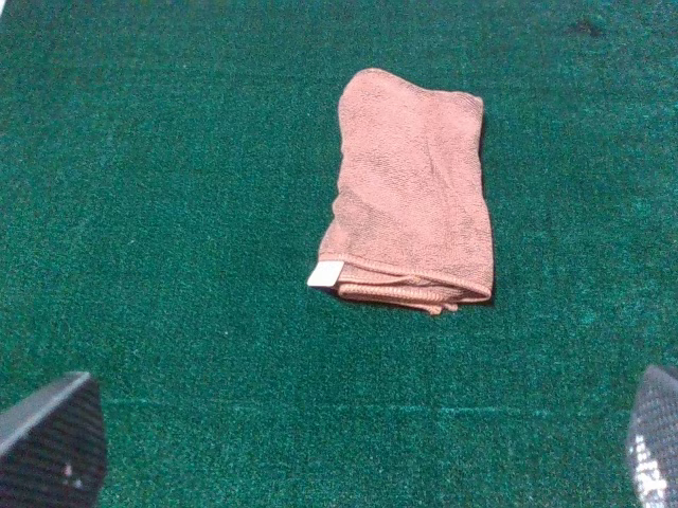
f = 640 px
the surface at 430,57 distance from lens	542 mm
the surface at 302,156 z distance from camera	487 mm
range the surface at 302,156 to the surface at 486,268	163 mm
est. distance the surface at 120,446 to the surface at 160,328	76 mm
